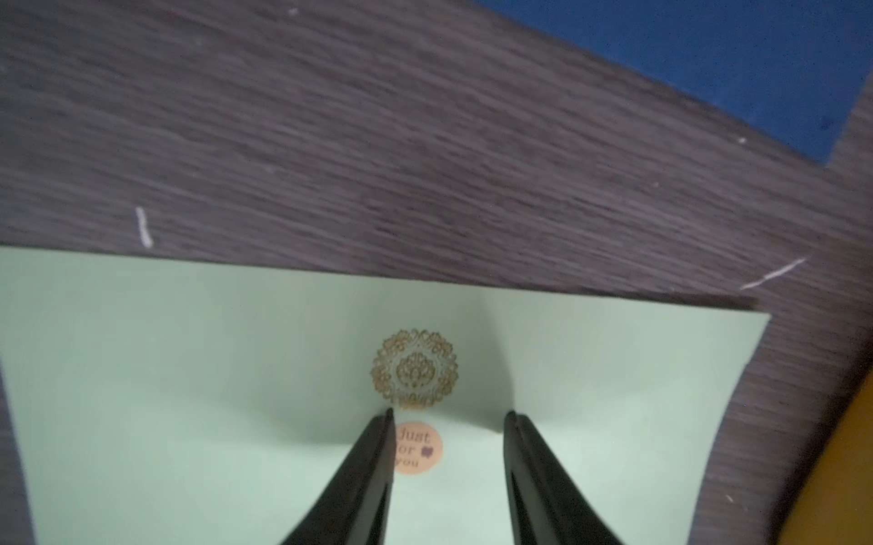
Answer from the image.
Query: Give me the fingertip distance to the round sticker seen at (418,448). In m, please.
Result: ~0.011 meters
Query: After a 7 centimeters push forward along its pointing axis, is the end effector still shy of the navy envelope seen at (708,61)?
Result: no
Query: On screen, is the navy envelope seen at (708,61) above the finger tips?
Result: yes
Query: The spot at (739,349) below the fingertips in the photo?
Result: no
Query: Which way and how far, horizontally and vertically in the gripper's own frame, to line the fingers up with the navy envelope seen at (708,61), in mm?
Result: 70 millimeters to the right; 96 millimeters up
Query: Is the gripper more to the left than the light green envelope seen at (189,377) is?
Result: no
